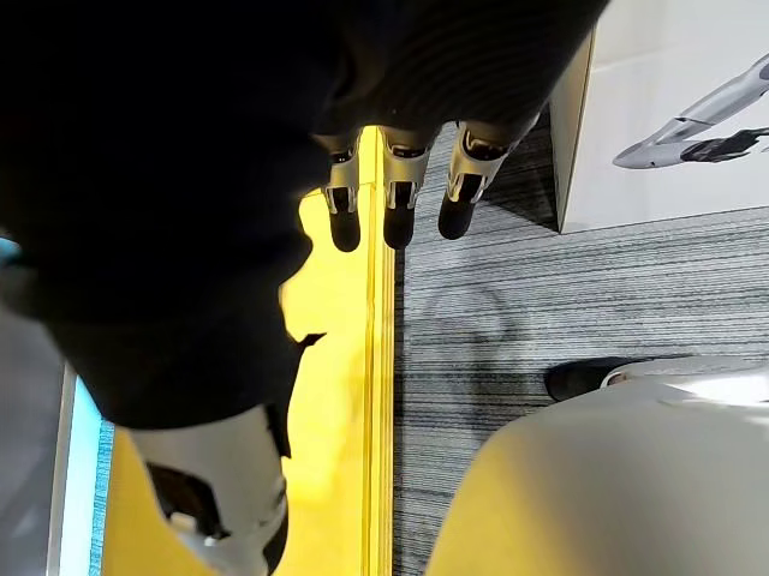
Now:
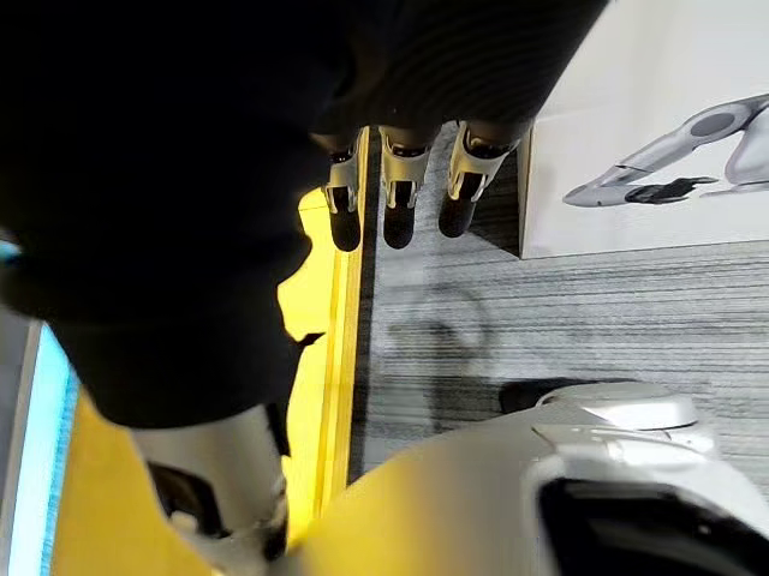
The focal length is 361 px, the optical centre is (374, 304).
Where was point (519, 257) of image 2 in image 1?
[558, 232]
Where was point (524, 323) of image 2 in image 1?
[567, 301]
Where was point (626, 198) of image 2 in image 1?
[682, 157]
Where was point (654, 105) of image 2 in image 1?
[722, 45]
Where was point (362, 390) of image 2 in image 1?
[400, 380]
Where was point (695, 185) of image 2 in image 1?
[758, 138]
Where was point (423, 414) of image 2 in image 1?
[463, 401]
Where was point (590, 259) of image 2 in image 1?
[636, 230]
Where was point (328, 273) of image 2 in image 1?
[365, 260]
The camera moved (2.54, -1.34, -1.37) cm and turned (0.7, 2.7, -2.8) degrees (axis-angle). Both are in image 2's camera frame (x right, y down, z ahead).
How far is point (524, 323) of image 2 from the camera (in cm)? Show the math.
Match in image 1: (567, 301)
Lens distortion: small
With the camera's turn undone = (567, 301) rotated by (-0.7, -2.7, 2.8) degrees = (545, 314)
Parallax in x = 545 − 524 = 21 px
Pixels from centre = 545 − 374 = 171 px
Depth = (focal length × move right − pixels from centre × move ahead) / parallax = (361 × 2.54 − 171 × (-1.37)) / 21 = (916.94 − (-234.27)) / 21 = 1151.21 / 21 = 54.8 cm
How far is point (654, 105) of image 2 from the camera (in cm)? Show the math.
Match in image 1: (722, 45)
Lens distortion: too large to triangulate
Depth by eye ≈ 24.9 cm
